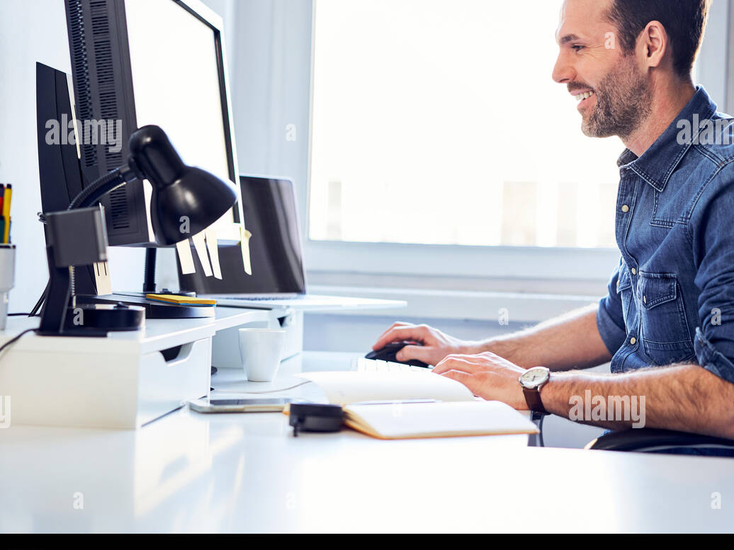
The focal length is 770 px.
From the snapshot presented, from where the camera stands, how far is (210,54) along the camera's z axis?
1262 millimetres

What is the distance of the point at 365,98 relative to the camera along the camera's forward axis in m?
2.11

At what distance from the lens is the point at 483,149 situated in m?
2.08

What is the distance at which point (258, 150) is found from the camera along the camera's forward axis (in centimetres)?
212

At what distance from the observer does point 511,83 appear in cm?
207

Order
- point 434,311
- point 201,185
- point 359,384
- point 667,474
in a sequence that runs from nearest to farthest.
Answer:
point 667,474 < point 201,185 < point 359,384 < point 434,311

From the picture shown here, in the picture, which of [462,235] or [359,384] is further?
[462,235]

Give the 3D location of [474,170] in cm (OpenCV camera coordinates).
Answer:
(29, -29, 208)

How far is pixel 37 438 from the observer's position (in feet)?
2.48

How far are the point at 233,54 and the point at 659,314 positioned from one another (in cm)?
142

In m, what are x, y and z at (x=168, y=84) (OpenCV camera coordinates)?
(-0.26, -0.25, 1.02)

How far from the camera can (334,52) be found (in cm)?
212

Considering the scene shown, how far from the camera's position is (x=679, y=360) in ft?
3.72

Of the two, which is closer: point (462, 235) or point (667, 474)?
point (667, 474)

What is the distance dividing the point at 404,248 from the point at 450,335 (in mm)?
273

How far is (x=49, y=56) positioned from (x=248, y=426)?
78 centimetres

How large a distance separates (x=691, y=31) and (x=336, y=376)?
86 cm

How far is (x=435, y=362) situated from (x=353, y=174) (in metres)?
0.92

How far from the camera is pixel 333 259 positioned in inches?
83.1

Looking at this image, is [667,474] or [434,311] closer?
[667,474]

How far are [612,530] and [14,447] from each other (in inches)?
20.9

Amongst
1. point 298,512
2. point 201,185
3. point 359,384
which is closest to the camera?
point 298,512

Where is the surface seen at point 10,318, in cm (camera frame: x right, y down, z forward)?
(-45, 5, 99)
